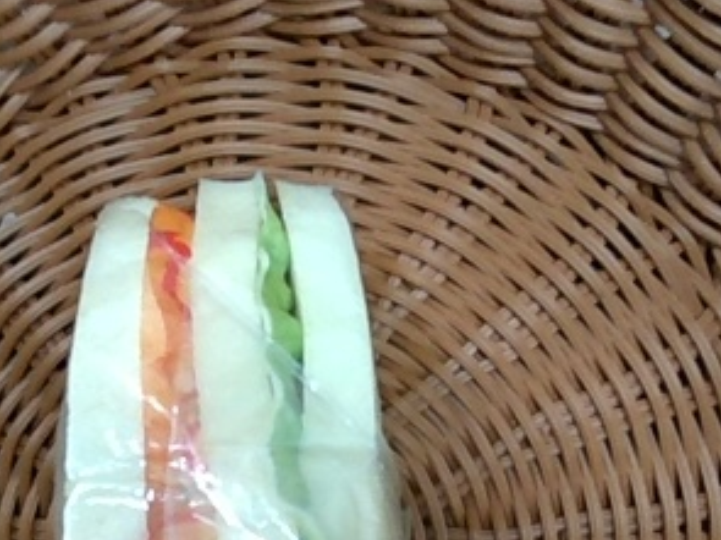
The camera's distance to point column 585, row 507 comes out to 19.9 cm.
The estimated distance from point column 52, row 162 to point column 309, row 301 is 8.0 cm.
The distance from the camera to point column 685, row 382 is 19.9 cm.
The distance of point column 228, row 321 from point column 238, row 135 is about 6.5 cm.
Of the two, point column 52, row 162 and point column 228, row 321, the farther is point column 52, row 162.
Measured point to point, point column 585, row 507 and point column 311, row 238 are 8.4 cm apart.
The camera's distance to point column 238, row 135 comes out to 20.7 cm.
